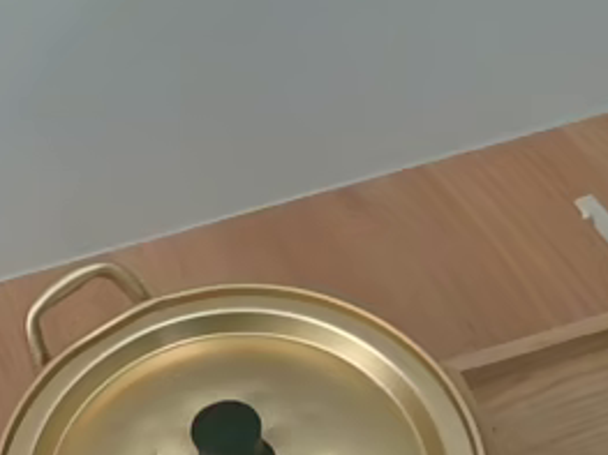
> How far is the spot at x=135, y=229 away from the spot at x=512, y=262, in centimetres?
19.5
> How much distance separates the camera from the spot at x=599, y=389, in centimetres?
39.9
> farther from camera: the spot at x=512, y=262 than the spot at x=502, y=347?
Yes.
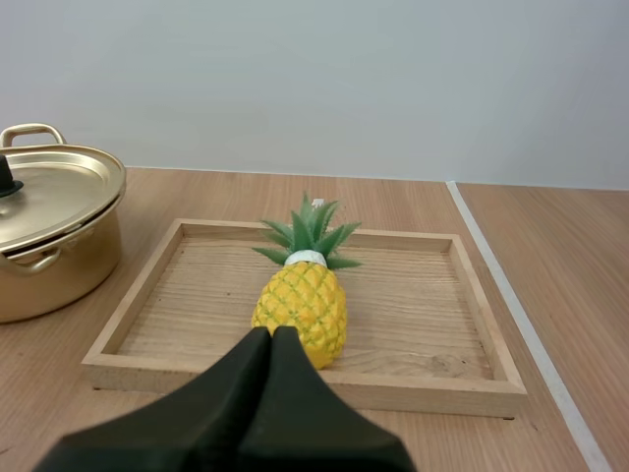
> How far is the spot at x=55, y=156 away from the spot at x=544, y=54, in centimetres?
48.8
> How much distance separates the camera from the spot at x=544, y=54, in centimetres?
39.0
> farther from camera: the spot at x=470, y=314 than the spot at x=466, y=206?
No.
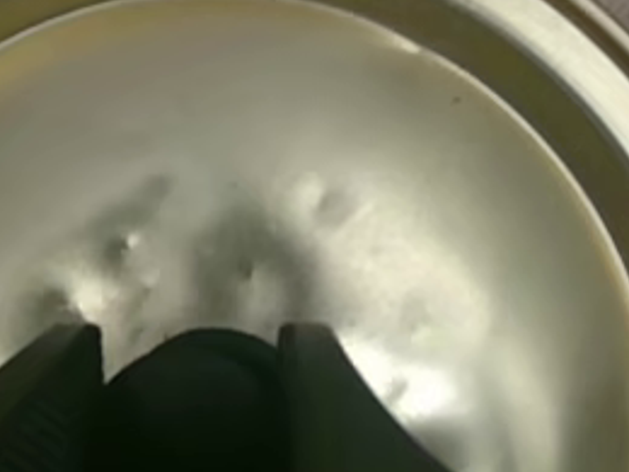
> How far is the spot at x=627, y=100 away from the spot at x=538, y=262, in centimetres?
2.8
> How much distance separates the camera from the spot at x=538, y=262, in centimetres?
14.8
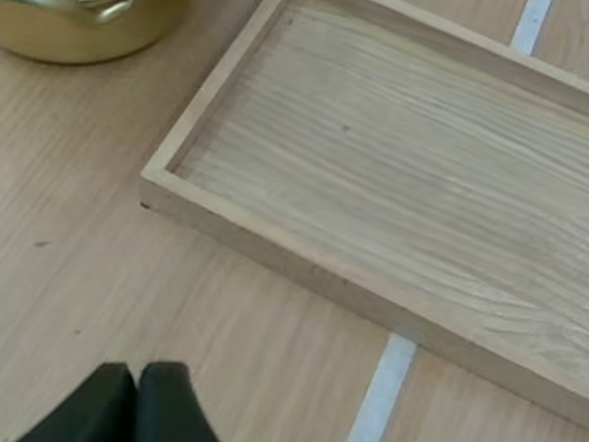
> How far is the spot at x=409, y=235 away from the spot at x=517, y=396, in centimetres?
8.1
> How much distance separates the camera from the spot at x=409, y=235, in centimetres?
34.8
